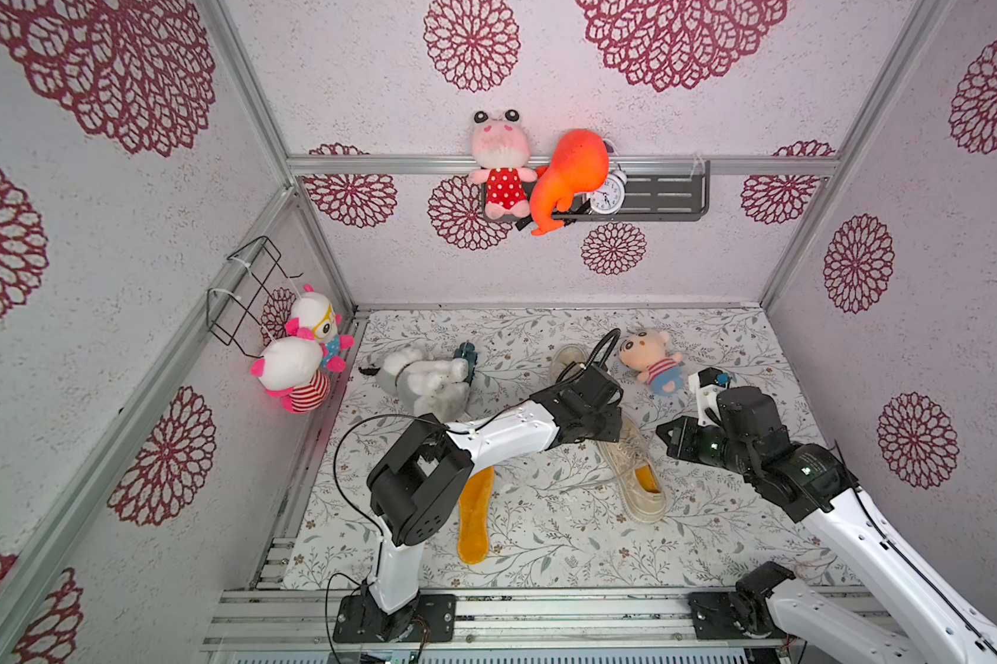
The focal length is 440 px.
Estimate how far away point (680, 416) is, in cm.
65.2
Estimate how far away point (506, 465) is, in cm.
93.7
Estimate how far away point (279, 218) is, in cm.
92.6
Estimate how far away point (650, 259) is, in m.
1.18
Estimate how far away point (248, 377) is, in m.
0.85
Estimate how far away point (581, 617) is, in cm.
77.2
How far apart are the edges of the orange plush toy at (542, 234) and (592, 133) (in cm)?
21.1
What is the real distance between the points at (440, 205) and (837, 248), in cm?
92.2
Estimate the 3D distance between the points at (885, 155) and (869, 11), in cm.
25.5
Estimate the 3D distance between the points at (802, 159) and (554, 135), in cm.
54.4
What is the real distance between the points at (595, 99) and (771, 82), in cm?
33.8
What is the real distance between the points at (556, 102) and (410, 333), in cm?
66.3
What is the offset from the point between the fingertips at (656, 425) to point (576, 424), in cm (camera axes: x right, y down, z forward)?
-14.4, -1.7, -8.1
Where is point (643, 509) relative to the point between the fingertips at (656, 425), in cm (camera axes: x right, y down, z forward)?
-0.4, 17.2, 7.6
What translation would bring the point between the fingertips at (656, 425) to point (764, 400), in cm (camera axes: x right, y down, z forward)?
7.6, -6.9, -21.4
